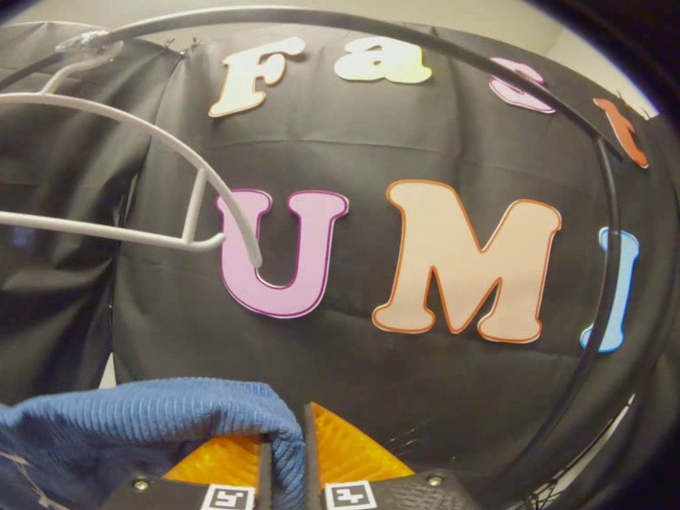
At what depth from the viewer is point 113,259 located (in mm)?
625

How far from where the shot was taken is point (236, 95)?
24.80 inches

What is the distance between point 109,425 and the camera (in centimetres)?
6.7

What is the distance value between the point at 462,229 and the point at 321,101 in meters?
0.44

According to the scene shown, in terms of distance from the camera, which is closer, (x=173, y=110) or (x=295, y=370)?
(x=295, y=370)

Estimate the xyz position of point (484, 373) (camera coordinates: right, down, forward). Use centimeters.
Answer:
(29.7, 24.5, 46.5)

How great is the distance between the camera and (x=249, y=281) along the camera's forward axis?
574 mm

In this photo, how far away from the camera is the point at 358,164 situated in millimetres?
537

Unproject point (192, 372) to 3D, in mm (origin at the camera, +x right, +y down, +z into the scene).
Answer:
(-351, 321, 565)

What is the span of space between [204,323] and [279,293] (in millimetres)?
206

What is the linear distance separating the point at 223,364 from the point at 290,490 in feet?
1.88

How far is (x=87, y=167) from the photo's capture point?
0.51 meters

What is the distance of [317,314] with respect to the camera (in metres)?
0.54

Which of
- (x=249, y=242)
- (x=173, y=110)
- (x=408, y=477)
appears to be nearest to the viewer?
(x=408, y=477)

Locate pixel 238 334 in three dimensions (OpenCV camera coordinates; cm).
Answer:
(-21.8, 19.5, 56.4)

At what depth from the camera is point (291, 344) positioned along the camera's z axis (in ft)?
1.78

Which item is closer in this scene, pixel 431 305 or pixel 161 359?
pixel 431 305

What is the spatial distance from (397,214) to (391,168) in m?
0.10

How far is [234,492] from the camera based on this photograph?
50 mm

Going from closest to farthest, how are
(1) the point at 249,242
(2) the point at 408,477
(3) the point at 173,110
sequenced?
(2) the point at 408,477, (1) the point at 249,242, (3) the point at 173,110

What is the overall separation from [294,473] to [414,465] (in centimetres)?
60.4

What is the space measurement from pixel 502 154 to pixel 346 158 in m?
0.33

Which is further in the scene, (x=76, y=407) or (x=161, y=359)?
(x=161, y=359)
